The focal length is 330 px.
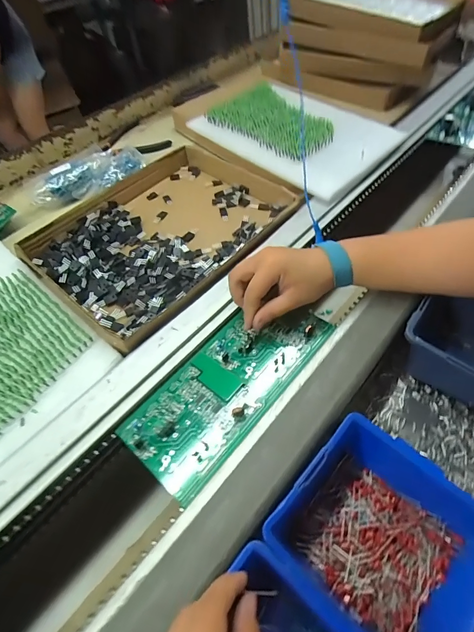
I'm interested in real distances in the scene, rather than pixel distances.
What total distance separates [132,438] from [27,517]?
0.10 meters

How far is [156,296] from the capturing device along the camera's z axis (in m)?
0.39

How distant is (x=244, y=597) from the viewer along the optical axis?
0.668ft

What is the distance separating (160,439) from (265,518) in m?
0.11

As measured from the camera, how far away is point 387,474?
286 millimetres

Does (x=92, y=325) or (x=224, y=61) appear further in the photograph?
(x=224, y=61)

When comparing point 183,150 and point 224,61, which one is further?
point 224,61

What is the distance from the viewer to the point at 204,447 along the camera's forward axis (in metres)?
0.29

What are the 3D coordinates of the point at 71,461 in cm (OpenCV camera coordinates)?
(-14.2, 12.5, 28.7)

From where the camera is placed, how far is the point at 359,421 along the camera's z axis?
10.62 inches

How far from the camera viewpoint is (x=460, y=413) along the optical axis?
1.090 ft

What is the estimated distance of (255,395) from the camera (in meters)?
0.31

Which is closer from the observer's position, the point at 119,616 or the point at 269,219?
the point at 119,616

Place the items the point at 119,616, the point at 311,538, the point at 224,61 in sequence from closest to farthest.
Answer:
the point at 119,616
the point at 311,538
the point at 224,61

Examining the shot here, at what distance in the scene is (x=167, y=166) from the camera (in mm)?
546

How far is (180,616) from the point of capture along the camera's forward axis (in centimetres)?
18.6

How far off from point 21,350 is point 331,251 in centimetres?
34.3

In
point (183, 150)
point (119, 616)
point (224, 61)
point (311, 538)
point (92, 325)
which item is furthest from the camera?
point (224, 61)

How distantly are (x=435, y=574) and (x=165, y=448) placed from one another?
0.22 m

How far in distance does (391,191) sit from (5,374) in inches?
29.77

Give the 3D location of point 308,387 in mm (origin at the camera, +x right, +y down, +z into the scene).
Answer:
(65, 64, 300)

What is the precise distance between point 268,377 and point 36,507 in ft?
0.73

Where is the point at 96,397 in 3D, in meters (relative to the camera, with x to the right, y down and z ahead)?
(-0.133, 0.077, 0.315)
